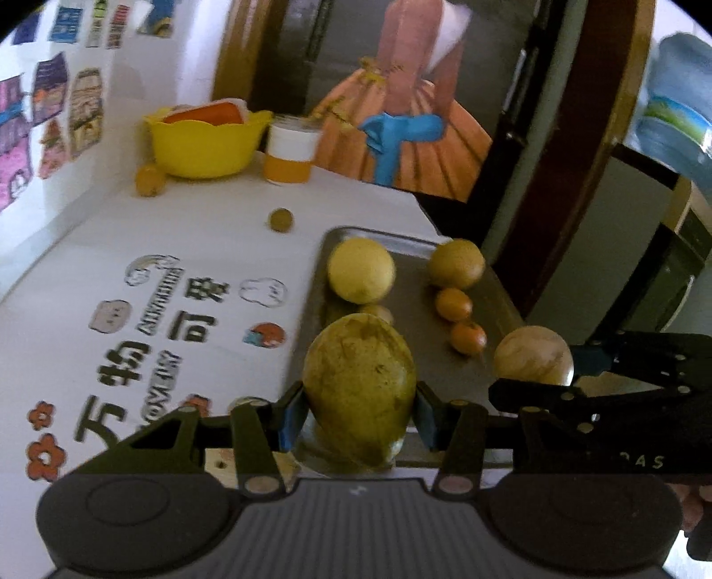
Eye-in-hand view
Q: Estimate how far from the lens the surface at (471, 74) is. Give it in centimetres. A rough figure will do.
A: 75 centimetres from the camera.
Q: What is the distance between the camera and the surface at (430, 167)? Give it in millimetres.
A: Depth: 932 millimetres.
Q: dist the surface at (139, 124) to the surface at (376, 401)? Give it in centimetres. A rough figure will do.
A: I get 52 centimetres.
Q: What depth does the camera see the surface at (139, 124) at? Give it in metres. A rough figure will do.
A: 0.36 metres or so.
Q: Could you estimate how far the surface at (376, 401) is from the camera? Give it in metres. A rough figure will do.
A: The camera is 0.12 metres from the surface at (376, 401).
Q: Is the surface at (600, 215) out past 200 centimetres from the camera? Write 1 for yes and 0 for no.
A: 0
